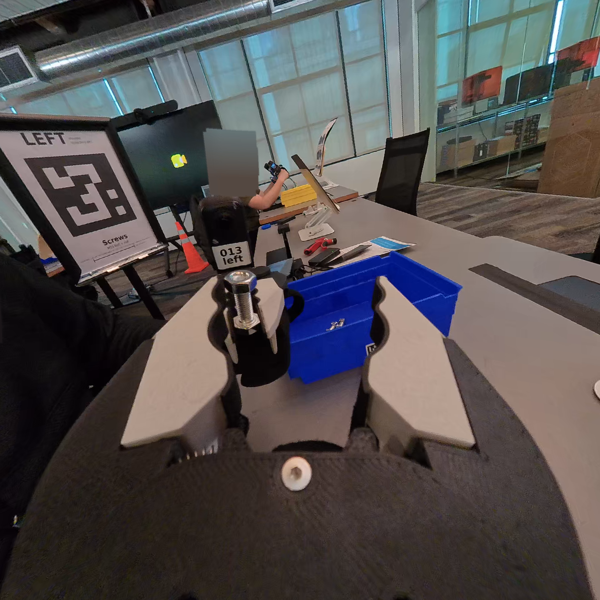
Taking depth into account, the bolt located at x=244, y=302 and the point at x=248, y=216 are 2062 millimetres apart.
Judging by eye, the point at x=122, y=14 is 3230 millimetres from the camera.
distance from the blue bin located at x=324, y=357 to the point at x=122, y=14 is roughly 5244 millimetres
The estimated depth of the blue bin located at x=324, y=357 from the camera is 397 millimetres.
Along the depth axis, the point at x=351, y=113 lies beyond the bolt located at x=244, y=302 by 4384 millimetres.
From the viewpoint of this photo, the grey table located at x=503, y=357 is 379 millimetres away.
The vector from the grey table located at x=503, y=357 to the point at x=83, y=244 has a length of 831 millimetres.
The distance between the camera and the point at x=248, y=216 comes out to 2059 millimetres.
